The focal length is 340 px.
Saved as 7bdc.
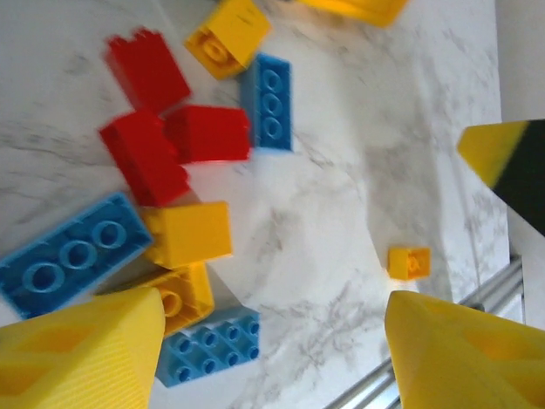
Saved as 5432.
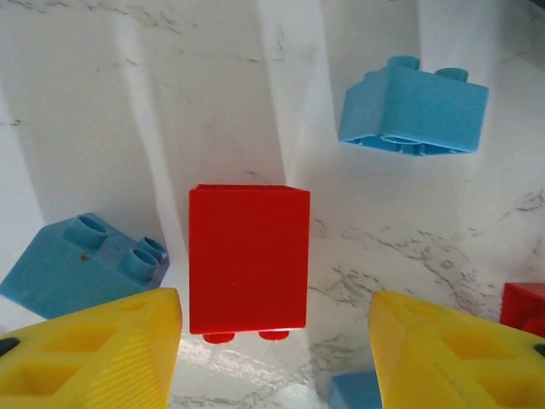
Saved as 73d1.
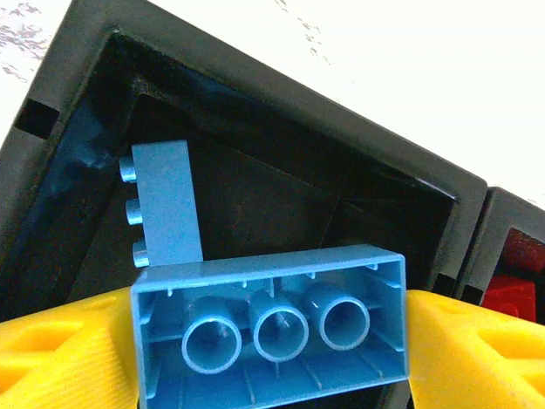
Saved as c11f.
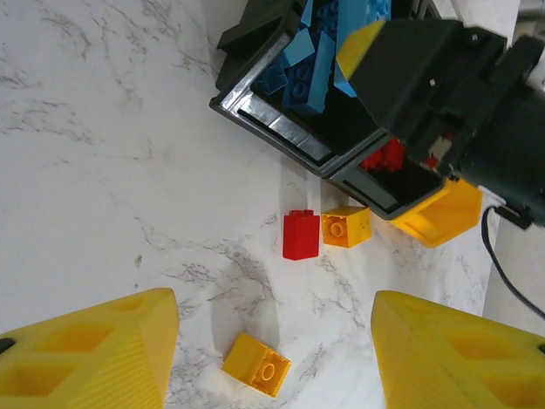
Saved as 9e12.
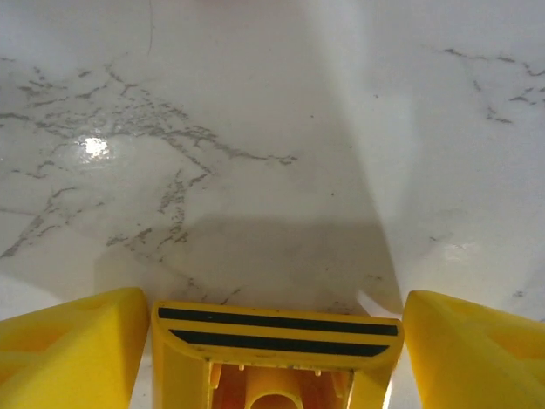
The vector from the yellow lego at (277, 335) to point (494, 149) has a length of 2.7 in.
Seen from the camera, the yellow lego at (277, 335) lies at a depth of 3.1 in.
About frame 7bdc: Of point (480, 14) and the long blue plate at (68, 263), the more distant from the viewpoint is point (480, 14).
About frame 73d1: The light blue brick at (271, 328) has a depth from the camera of 3.6 in.
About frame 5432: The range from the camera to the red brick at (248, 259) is 3.5 in.
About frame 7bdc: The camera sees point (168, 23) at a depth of 8.1 in.
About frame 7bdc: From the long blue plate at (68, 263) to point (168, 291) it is 2.0 in.
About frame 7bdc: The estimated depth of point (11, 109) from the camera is 6.2 in.
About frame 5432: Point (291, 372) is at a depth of 5.1 in.
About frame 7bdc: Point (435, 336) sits 2.7 in from the camera.
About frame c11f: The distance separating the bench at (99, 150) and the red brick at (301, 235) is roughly 6.8 in.
